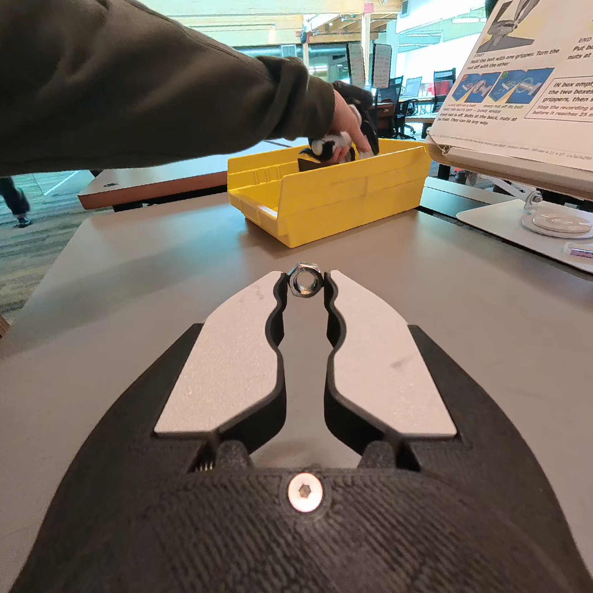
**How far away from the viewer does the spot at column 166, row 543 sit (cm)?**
approx. 4.5 centimetres

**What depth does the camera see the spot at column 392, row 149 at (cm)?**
approx. 51.1 centimetres

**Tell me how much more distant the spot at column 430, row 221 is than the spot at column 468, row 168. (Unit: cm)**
approx. 8.5 centimetres

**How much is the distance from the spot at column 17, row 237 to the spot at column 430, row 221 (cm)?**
approx. 392.7 centimetres

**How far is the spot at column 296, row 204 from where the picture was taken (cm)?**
approx. 37.8 centimetres

